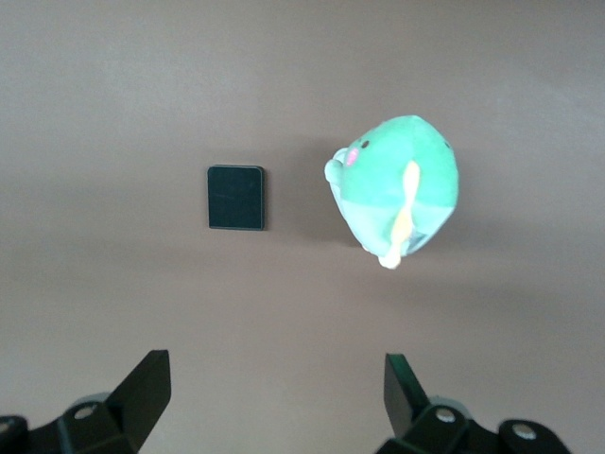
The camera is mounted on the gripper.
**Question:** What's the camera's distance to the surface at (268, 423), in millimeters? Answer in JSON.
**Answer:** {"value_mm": 561}

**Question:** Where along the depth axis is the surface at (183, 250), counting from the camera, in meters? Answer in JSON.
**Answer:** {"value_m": 0.510}

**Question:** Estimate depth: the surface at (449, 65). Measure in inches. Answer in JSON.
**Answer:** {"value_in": 16.9}

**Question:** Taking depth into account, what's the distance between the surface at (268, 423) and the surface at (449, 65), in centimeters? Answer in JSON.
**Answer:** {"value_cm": 55.8}

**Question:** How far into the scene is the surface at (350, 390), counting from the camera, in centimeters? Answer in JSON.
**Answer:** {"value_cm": 53.6}

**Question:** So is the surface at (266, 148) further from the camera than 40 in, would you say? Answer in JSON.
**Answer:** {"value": false}

